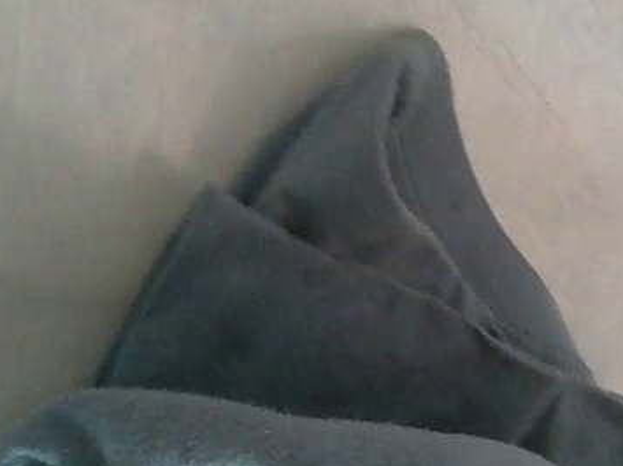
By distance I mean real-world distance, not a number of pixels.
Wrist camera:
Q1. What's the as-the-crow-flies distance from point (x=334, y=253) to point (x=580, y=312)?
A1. 14.3 centimetres

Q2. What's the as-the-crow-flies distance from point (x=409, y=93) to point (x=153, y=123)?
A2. 7.3 centimetres

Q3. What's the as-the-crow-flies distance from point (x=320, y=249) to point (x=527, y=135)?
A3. 9.3 centimetres

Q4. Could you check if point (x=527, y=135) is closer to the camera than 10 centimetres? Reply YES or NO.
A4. NO

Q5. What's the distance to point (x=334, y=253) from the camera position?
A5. 19.6 centimetres

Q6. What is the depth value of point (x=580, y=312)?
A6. 28.4 centimetres

